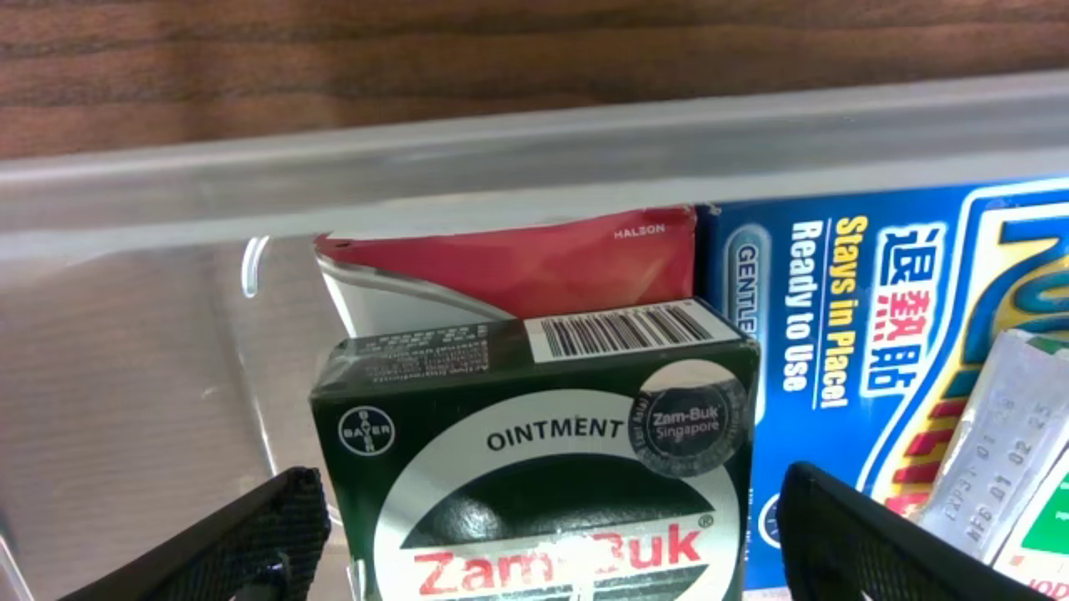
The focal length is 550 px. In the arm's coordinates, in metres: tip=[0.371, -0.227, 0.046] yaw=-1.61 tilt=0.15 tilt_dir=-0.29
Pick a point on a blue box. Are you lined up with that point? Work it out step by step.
Blue box: at (874, 282)
Going straight down, the gripper lands at: (533, 493)
Offset right in the picture ≈ 0.067 m
Offset up in the picture ≈ 0.034 m
Picture right, in the arm's axes = (cos(yaw), sin(yaw)) = (cos(-1.61), sin(-1.61)) = (-0.039, -0.999)
Picture up, in the arm's axes = (-sin(yaw), cos(yaw)) = (0.999, -0.039)
Move = offset right · picture right + offset up · picture up = 0.067 · (-0.039, -0.999) + 0.034 · (0.999, -0.039) = (0.031, -0.068) m
Goal = tip + move = (0.371, -0.227) + (0.031, -0.068) = (0.402, -0.295) m
Distance to move = √(0.031² + (-0.068)²) = 0.075 m
Lined up (within 0.02 m)? 0.075 ≥ 0.02, so no
